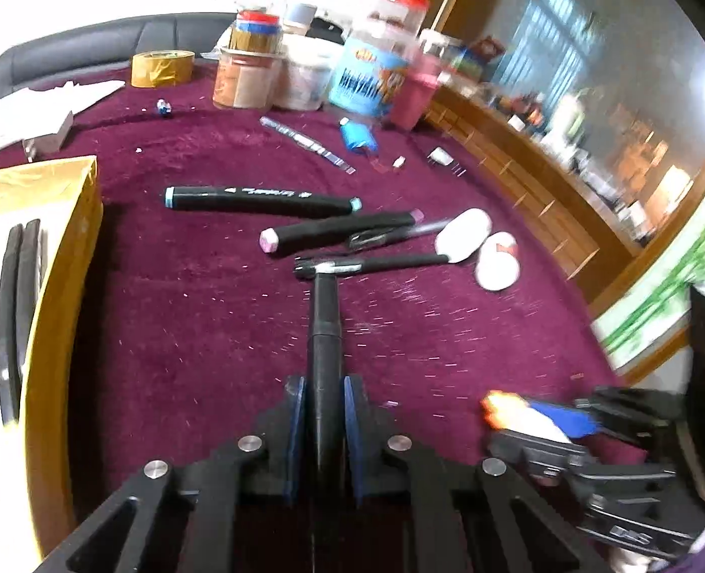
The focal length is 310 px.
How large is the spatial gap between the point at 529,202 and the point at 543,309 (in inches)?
29.46

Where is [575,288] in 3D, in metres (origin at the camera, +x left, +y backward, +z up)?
(-0.309, -0.349, 0.003)

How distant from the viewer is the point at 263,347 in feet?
0.484

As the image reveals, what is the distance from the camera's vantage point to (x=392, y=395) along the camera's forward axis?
6.18 inches

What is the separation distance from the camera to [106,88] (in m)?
0.281

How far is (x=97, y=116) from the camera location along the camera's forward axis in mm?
233

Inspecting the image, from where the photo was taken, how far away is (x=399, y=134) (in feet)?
1.423

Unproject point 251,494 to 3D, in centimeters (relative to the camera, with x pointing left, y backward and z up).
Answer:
(2.3, -6.0, -5.0)

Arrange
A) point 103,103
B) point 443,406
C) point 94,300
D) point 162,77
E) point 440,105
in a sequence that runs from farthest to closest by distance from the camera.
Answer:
point 440,105 > point 162,77 > point 103,103 > point 443,406 > point 94,300

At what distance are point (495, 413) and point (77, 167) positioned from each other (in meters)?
0.293

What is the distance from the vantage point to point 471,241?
25.1cm

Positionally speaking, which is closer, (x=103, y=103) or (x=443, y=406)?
(x=443, y=406)

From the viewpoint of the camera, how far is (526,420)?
0.139 meters

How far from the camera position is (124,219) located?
162 mm

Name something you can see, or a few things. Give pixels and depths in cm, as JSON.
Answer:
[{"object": "yellow-taped open box", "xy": [62, 255], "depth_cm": 9.1}, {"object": "black pen", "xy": [324, 336], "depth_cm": 13.7}]

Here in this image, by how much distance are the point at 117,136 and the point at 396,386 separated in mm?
335

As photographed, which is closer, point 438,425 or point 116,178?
point 438,425

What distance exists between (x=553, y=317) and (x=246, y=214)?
31.5 cm
